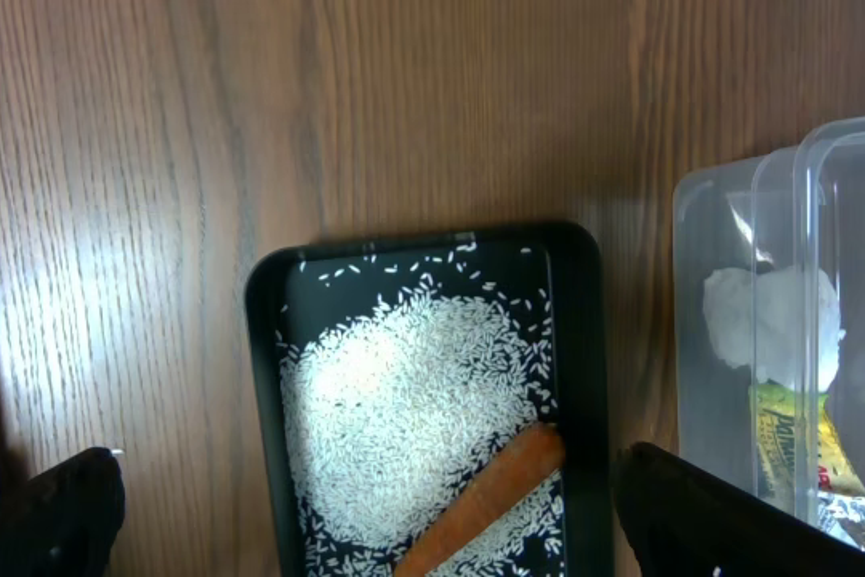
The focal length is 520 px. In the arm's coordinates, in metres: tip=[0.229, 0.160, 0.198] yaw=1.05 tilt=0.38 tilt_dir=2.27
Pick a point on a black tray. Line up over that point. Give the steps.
Black tray: pixel (561, 257)
Going straight down, the gripper lands at: (315, 310)
Error right in the image ≈ 0.142 m
Error up in the image ≈ 0.032 m
Image right, in the arm's axes = (cos(yaw), sin(yaw)) = (cos(1.05), sin(1.05)) = (0.498, 0.867)
Image up, in the arm's axes = (-sin(yaw), cos(yaw)) = (-0.867, 0.498)
Move = error right × image right + error up × image up = 0.142 × (0.498, 0.867) + 0.032 × (-0.867, 0.498) = (0.043, 0.139) m
New position = tip + move = (0.229, 0.160) + (0.043, 0.139) = (0.272, 0.299) m
Length of the move = √(0.043² + 0.139²) = 0.145 m
Lined up before the move (within 0.02 m)? 0.145 ≥ 0.02, so no
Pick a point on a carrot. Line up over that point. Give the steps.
Carrot: pixel (529, 457)
Going straight down, the gripper lands at: (315, 310)
Error right in the image ≈ 0.121 m
Error up in the image ≈ -0.083 m
Image right, in the arm's axes = (cos(yaw), sin(yaw)) = (cos(1.05), sin(1.05)) = (0.498, 0.867)
Image up, in the arm's axes = (-sin(yaw), cos(yaw)) = (-0.867, 0.498)
Move = error right × image right + error up × image up = 0.121 × (0.498, 0.867) + (-0.083) × (-0.867, 0.498) = (0.132, 0.064) m
New position = tip + move = (0.229, 0.160) + (0.132, 0.064) = (0.361, 0.224) m
Length of the move = √(0.132² + 0.064²) = 0.147 m
Lined up before the move (within 0.02 m)? 0.147 ≥ 0.02, so no
